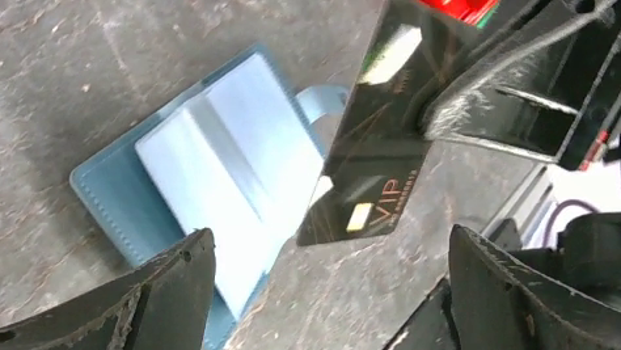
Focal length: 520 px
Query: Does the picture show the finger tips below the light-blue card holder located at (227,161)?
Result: Yep.
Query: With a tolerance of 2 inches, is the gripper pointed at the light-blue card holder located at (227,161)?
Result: Nope.
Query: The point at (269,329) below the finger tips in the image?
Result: Yep.
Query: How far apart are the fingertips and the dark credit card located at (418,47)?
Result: 6.9 centimetres from the fingertips.
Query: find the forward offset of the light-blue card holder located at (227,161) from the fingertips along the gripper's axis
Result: Still 9.9 centimetres.
